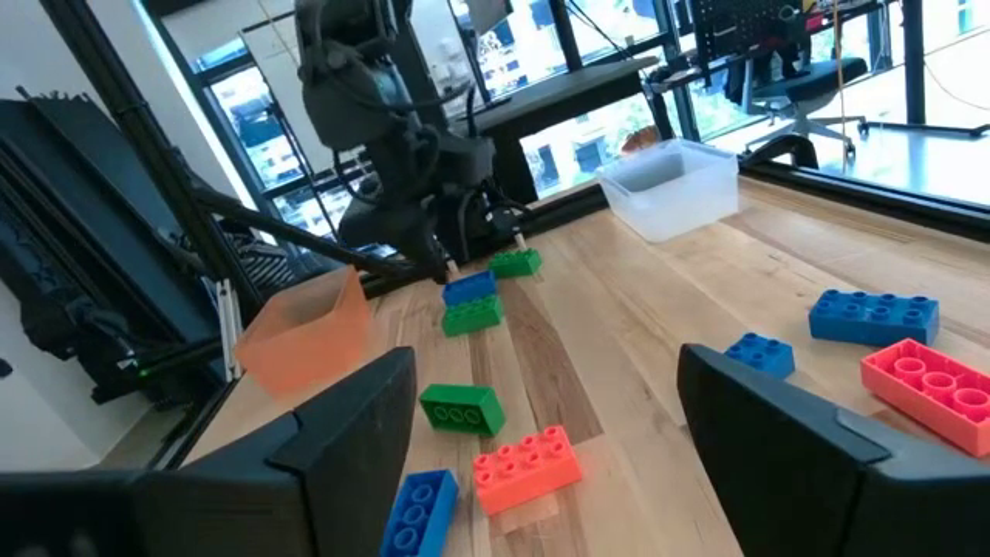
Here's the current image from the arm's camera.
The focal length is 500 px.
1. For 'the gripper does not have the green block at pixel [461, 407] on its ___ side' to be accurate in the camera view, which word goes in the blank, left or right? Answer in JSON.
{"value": "right"}
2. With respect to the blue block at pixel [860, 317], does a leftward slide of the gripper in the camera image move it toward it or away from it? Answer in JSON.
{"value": "away from it"}
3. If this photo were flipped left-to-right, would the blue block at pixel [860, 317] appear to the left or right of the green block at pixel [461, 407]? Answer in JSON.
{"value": "left"}
